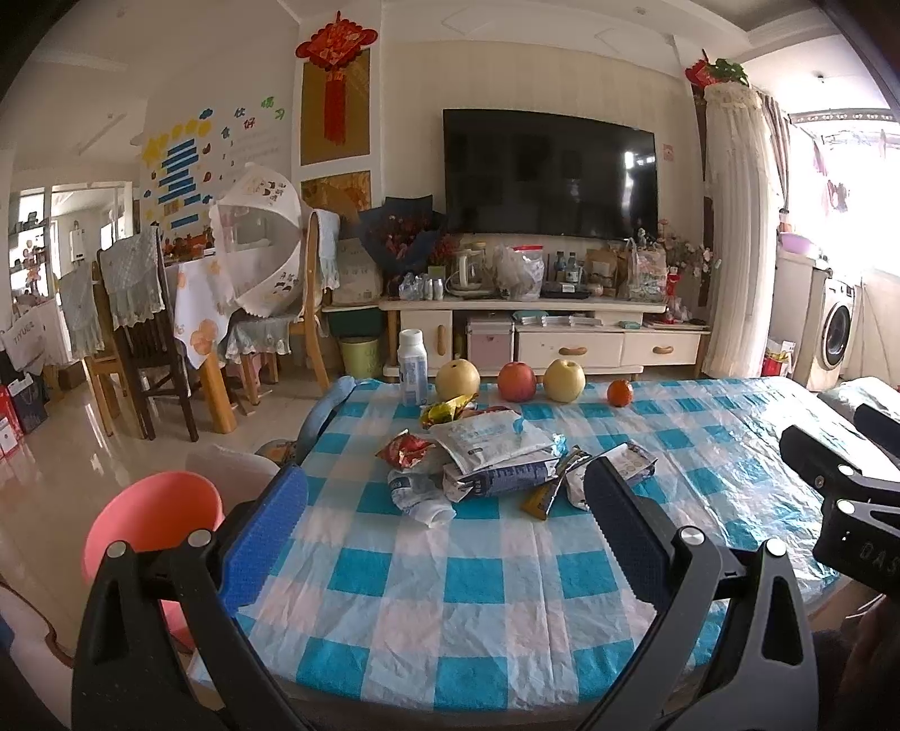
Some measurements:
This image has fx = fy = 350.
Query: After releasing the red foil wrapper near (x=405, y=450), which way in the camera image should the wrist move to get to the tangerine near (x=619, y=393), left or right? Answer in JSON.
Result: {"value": "right"}
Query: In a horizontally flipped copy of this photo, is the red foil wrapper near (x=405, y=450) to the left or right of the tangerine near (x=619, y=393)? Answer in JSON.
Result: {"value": "right"}
